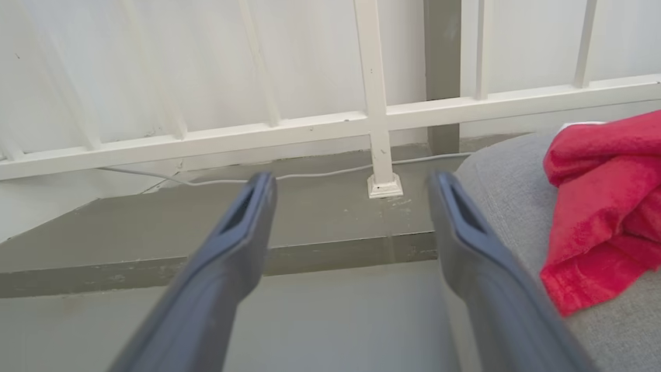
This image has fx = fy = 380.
Question: Compute the depth of point (341, 129) in camera coordinates. Answer in millimeters. Digits only.
Answer: 749

Question: Quick one: how much further out is point (481, 91) than point (222, 251)? Answer in millimeters. Digits only.
Answer: 621

Question: What depth does the camera see point (408, 98) at? Answer in millimeters. Digits only.
Answer: 1009

Question: What depth would a depth sensor at the camera report for point (68, 269)? Answer in millimeters. Digits only.
Answer: 802

Question: Is point (153, 117) nearer the camera than point (61, 87), or is it the reverse?
Answer: point (61, 87)

Question: Distance of point (481, 91) relative to point (408, 98)? Answer in millimeters. Digits only.
Answer: 321

Question: Say how far point (68, 269) is from point (222, 251). Answer in millimeters. Digits only.
Answer: 905

